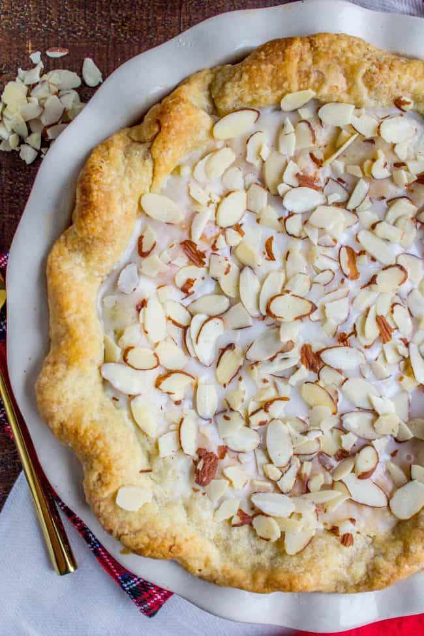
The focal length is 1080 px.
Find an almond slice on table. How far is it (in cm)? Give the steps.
Location: (250, 291)
Opposite edges: (246, 266), (254, 317)
Apparent size = √((254 - 246)² + (317 - 266)²) = 52 px
True size ≈ 2.2 cm
Distance from the camera = focal length × true size / apparent size = 1080 × 2.2 / 52 = 45.7 cm
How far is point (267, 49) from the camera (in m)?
0.451
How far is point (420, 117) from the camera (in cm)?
46.3
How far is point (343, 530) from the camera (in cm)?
45.9
